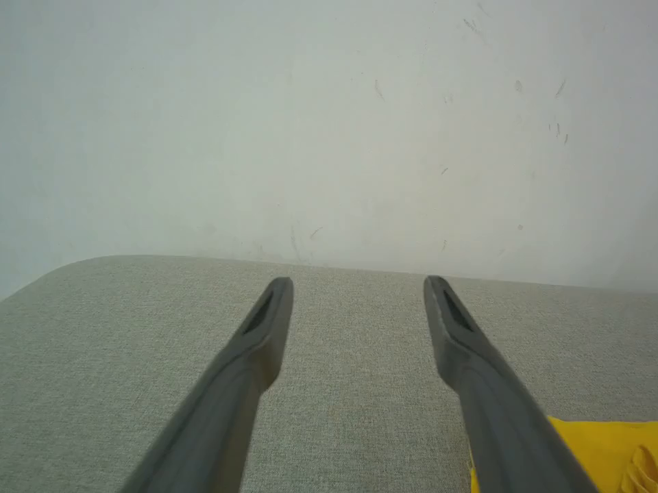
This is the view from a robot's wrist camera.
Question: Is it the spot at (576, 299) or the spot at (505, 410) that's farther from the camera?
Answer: the spot at (576, 299)

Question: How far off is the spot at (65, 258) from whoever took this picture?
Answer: 67.1 cm

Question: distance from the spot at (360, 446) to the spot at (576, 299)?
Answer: 32.3 cm

